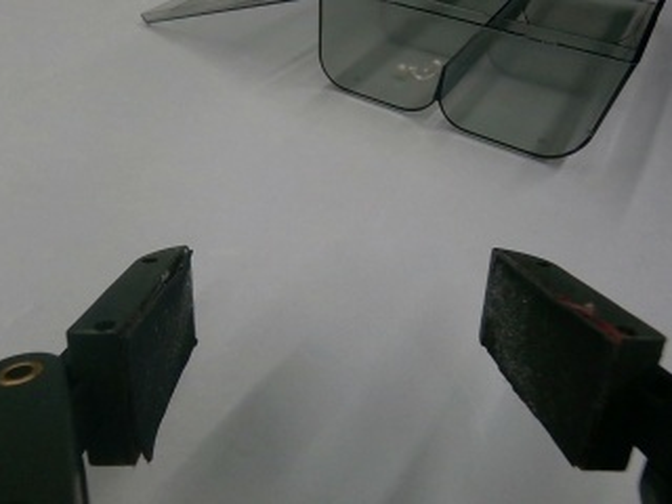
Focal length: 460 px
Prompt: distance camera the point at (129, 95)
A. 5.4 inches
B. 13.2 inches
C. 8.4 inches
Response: C. 8.4 inches

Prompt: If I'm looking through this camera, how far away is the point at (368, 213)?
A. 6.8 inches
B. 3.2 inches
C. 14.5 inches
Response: A. 6.8 inches

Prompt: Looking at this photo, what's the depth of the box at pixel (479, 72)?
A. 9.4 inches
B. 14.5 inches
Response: A. 9.4 inches

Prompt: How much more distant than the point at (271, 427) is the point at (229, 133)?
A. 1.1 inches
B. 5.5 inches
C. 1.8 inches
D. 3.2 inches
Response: D. 3.2 inches

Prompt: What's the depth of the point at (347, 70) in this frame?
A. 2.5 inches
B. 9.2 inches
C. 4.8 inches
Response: B. 9.2 inches

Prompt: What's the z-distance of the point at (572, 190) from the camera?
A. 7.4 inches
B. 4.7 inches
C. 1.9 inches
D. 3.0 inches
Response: A. 7.4 inches

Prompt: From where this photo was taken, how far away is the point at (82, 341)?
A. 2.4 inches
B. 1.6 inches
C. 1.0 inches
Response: A. 2.4 inches

